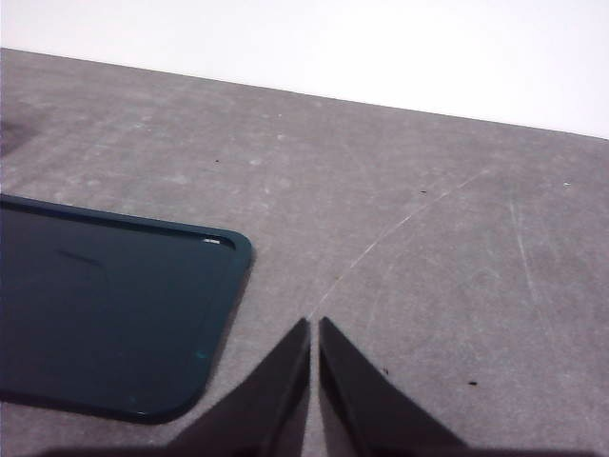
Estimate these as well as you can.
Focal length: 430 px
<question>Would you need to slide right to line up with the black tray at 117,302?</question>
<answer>Nope.</answer>
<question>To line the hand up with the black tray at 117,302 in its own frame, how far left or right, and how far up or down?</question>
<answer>0.124m to the left, 0.071m down.</answer>
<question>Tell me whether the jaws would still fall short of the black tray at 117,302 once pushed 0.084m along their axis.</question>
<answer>Yep.</answer>
